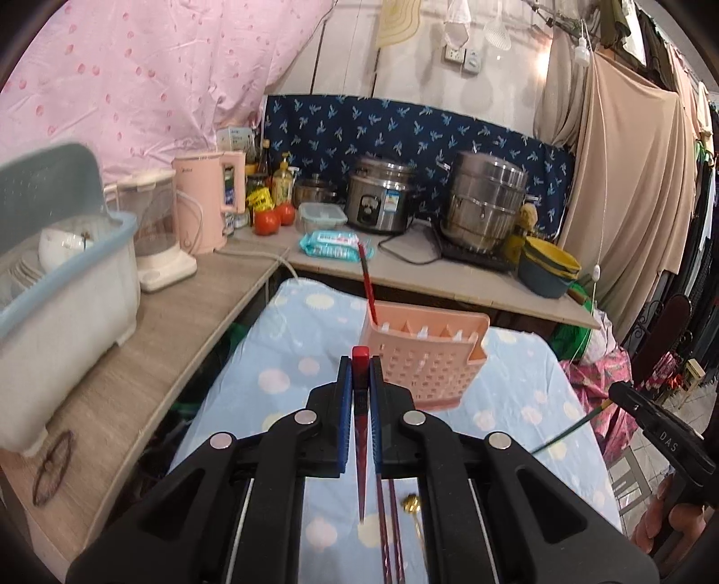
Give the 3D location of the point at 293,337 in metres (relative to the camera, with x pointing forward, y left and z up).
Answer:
(0.480, 0.120, -0.083)

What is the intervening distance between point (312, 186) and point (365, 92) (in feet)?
1.760

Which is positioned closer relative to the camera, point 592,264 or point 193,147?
point 193,147

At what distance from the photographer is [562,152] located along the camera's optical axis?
36.09 inches

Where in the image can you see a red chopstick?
(360, 431)

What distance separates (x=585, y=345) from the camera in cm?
80.6

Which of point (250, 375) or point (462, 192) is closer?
point (250, 375)

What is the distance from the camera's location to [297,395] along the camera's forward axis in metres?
0.377

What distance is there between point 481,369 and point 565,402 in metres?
0.218

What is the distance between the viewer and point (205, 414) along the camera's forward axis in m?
0.311

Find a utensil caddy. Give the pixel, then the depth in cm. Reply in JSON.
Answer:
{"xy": [426, 360], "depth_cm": 33.6}

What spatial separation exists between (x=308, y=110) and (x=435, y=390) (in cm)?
118.5

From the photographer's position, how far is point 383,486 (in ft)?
0.916

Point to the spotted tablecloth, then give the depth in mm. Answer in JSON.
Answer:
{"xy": [278, 382], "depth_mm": 388}

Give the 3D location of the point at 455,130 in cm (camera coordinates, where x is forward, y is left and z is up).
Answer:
(97.8, -40.4, 68.3)

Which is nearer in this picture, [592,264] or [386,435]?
[386,435]

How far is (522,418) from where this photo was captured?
391 millimetres

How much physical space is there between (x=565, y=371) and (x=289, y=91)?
5.690 feet

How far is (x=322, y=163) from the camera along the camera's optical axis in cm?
116.2

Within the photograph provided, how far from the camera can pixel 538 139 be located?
1000 mm
